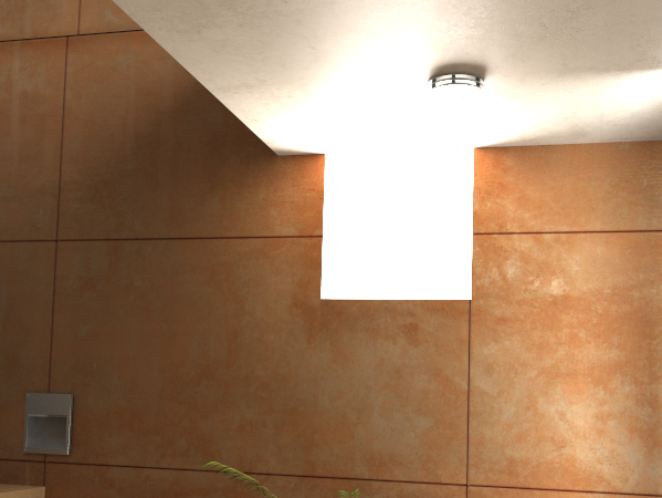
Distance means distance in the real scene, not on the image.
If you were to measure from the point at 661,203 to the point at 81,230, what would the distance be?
7.81ft

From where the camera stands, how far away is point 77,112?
4362 mm

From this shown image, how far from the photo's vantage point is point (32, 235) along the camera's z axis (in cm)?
432

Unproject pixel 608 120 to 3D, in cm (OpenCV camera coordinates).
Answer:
(97, -45, 355)

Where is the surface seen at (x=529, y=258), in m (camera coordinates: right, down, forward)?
(0.76, 0.04, 3.83)

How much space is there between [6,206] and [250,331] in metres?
1.30

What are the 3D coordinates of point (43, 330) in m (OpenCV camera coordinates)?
(-1.26, 0.36, 4.23)

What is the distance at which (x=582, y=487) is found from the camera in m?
3.65

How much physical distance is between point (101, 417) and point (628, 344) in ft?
7.07

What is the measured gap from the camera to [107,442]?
408 centimetres

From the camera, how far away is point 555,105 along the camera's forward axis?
340 centimetres

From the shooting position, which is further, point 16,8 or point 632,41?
point 16,8

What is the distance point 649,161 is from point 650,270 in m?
0.41

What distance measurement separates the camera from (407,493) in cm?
378

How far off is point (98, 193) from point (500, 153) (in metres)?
1.72

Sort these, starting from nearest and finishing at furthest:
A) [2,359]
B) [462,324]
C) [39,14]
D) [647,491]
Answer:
[647,491] < [462,324] < [2,359] < [39,14]

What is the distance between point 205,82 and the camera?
321 centimetres

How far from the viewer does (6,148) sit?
14.5 ft

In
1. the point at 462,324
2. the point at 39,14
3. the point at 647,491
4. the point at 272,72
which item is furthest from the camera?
the point at 39,14

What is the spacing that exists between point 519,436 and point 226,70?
5.77 ft

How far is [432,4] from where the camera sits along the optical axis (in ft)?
8.48

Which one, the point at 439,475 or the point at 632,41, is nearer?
the point at 632,41

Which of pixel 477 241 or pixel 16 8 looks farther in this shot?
pixel 16 8
